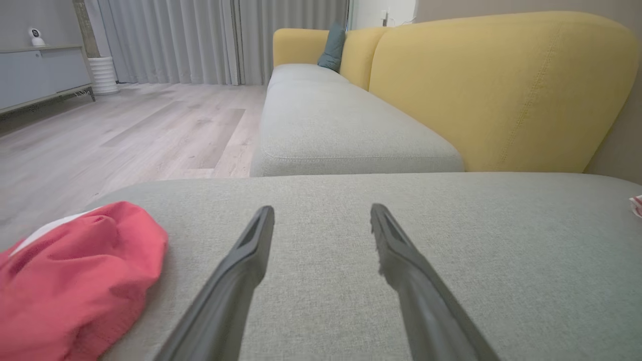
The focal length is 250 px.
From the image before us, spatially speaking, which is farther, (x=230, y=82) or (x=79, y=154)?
(x=230, y=82)

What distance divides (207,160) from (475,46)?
123.7cm

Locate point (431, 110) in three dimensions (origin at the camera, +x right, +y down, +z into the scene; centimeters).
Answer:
(38.9, -28.8, 85.7)

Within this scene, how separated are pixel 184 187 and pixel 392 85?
1.104 metres

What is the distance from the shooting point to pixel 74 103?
2.185m

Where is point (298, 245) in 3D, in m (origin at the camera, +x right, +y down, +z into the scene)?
(-0.024, 0.058, 0.260)

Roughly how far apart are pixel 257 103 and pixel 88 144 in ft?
4.754

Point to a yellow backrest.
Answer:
(501, 90)

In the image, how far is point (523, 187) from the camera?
15.71 inches

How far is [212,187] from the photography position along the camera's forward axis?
380 millimetres

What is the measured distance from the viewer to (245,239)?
0.086 metres

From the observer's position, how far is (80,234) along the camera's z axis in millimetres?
190

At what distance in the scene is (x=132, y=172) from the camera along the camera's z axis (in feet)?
3.778

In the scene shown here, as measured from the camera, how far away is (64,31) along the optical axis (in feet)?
7.254

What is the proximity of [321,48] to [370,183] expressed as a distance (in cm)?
249.5

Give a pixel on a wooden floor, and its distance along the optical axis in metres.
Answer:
(125, 135), 1.550 metres

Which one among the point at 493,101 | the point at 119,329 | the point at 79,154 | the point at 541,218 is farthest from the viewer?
the point at 79,154

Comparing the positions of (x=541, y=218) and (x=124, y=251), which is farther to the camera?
(x=541, y=218)

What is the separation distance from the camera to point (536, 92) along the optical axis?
1.699 ft
